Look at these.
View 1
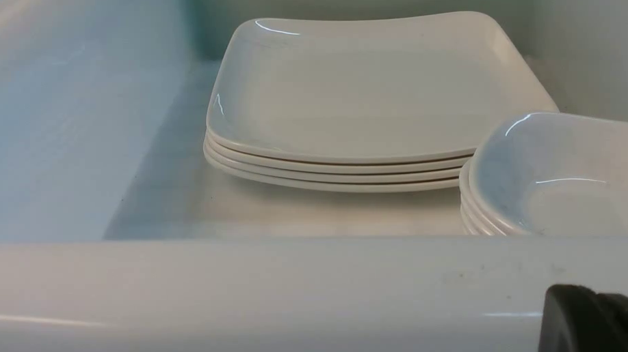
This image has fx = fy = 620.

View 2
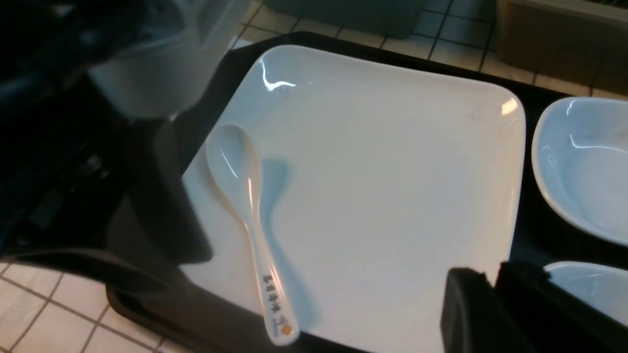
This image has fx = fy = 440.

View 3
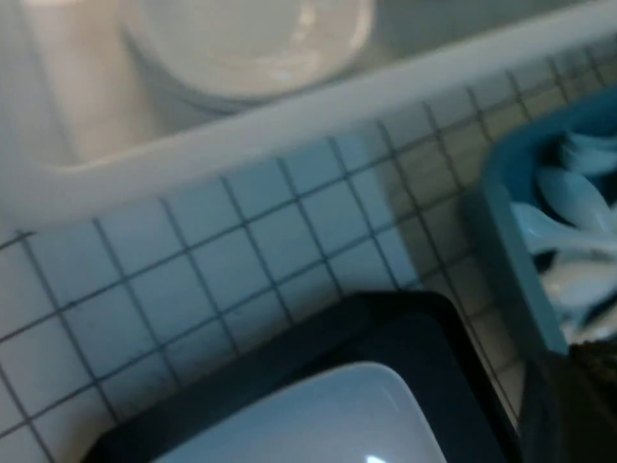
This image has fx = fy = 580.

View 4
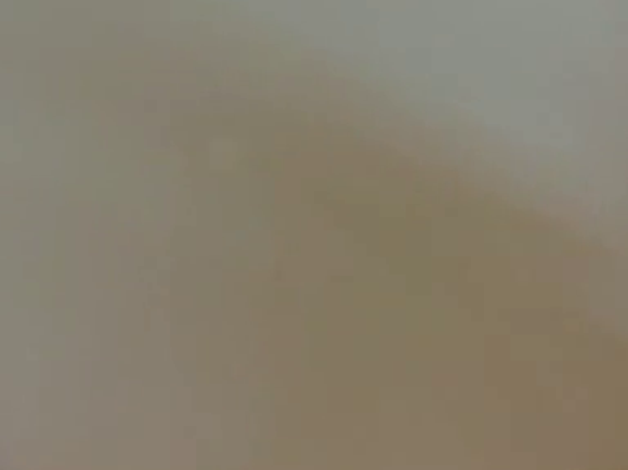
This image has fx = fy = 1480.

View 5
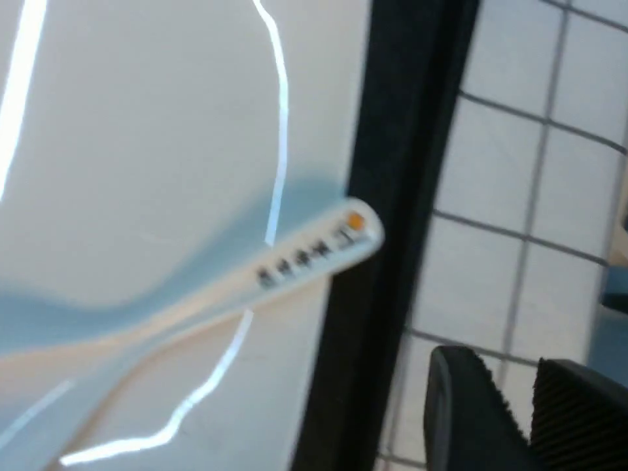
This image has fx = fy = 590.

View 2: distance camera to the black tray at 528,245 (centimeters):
32.4
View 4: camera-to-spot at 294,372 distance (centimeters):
12.3
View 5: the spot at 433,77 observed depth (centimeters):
23.2
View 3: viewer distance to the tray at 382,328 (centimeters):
38.1
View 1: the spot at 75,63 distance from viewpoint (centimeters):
38.4
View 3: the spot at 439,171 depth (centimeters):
42.2
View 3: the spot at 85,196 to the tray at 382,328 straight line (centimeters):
21.9
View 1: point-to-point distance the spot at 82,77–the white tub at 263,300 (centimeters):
30.1
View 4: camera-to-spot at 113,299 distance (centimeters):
11.9
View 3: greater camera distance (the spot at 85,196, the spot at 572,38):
spot at 572,38
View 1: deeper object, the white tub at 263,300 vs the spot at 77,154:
spot at 77,154
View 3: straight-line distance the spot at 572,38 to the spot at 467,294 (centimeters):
19.6
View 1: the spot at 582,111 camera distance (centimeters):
46.6
